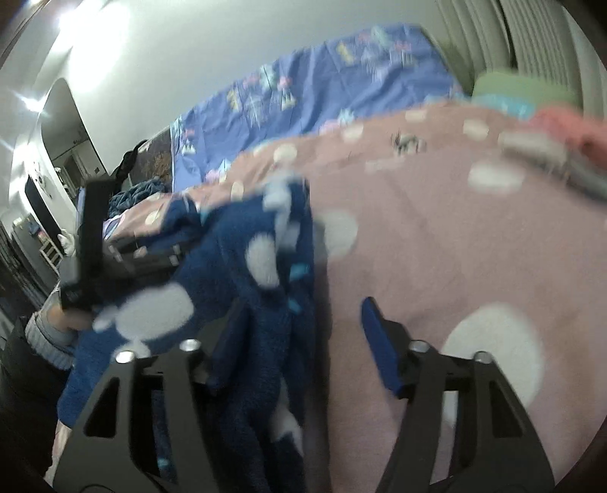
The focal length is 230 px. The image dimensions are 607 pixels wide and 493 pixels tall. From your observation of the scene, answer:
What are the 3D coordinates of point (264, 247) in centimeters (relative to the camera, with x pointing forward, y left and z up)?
(13.8, 2.2, -0.4)

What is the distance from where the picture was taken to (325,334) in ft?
0.467

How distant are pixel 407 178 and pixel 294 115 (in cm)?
85.1

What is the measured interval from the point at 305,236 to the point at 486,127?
0.556 m

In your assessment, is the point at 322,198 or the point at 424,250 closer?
the point at 424,250

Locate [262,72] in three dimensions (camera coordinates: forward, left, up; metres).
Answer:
(0.900, 0.192, 0.810)

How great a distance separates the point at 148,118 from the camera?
1153 millimetres

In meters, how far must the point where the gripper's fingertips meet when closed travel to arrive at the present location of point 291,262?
0.032

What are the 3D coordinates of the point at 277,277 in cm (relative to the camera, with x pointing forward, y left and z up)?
(13.4, 1.5, -2.2)

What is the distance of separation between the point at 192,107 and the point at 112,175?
0.803 metres

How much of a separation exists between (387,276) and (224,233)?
117 millimetres

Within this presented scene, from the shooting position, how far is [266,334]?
4.41 inches

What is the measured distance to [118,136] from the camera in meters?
1.238

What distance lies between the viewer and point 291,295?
13.6 cm

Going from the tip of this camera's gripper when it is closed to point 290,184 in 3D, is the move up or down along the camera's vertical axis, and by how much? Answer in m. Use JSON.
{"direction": "up", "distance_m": 0.084}

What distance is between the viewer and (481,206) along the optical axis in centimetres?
14.8

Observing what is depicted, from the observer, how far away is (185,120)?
3.461 feet

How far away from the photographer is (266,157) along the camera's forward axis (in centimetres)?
65.8

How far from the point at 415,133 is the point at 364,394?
55.2cm

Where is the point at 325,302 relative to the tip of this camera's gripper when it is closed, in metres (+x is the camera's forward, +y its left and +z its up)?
(0.033, -0.015, -0.008)

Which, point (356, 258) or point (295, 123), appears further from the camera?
point (295, 123)

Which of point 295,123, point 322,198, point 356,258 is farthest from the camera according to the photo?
point 295,123

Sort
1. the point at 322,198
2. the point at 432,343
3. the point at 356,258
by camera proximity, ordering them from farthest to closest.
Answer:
1. the point at 322,198
2. the point at 356,258
3. the point at 432,343

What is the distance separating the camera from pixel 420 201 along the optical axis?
7.78 inches

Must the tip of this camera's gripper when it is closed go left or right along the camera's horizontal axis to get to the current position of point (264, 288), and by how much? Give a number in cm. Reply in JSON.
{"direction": "left", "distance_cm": 2.2}

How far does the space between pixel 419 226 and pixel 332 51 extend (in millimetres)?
1077

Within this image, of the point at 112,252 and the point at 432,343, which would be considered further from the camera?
the point at 112,252
